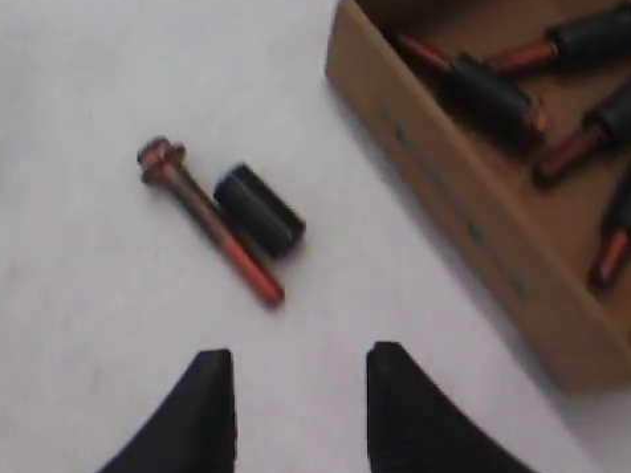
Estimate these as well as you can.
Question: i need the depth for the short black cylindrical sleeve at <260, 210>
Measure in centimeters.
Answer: 23.4 cm.

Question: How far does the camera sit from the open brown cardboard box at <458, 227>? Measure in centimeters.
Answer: 24.0 cm.

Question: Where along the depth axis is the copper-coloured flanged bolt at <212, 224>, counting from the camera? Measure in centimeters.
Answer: 23.7 cm.

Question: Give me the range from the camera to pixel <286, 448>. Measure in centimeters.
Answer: 22.9 cm.

